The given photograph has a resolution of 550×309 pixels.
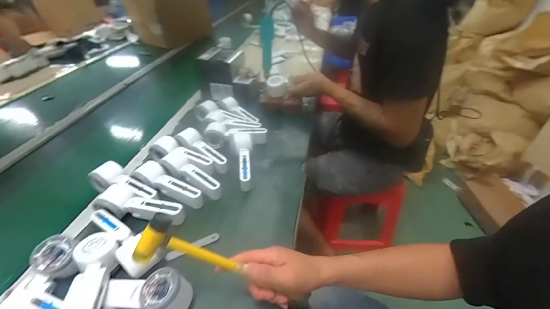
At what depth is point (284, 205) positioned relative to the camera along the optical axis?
1.761 feet

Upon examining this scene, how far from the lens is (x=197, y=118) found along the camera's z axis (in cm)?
76.9

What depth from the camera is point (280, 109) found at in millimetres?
804

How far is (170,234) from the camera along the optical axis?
0.492 m

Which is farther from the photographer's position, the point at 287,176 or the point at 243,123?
the point at 243,123

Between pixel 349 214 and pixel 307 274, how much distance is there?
3.393 ft

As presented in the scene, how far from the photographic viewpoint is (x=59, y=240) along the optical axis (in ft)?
1.324

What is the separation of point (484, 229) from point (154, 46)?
6.771 feet

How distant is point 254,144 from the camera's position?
67.2 centimetres

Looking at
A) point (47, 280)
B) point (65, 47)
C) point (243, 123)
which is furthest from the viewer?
point (65, 47)

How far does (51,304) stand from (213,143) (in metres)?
0.425

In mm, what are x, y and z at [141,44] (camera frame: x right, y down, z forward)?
(-773, -638, 1452)

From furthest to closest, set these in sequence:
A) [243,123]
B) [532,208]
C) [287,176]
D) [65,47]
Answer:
1. [65,47]
2. [243,123]
3. [287,176]
4. [532,208]

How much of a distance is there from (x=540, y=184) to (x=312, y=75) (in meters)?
1.354

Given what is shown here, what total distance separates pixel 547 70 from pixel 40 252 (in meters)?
2.324

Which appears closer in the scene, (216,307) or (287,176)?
(216,307)

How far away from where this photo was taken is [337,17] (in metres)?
2.133

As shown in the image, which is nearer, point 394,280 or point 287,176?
point 394,280

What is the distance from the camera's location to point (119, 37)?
5.104 ft

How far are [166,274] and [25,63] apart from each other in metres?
1.302

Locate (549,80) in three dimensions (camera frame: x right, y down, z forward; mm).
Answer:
(1472, -400, 1348)

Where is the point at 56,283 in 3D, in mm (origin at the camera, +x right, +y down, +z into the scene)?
(-334, 198, 383)

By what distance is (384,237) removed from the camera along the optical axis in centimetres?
115.2
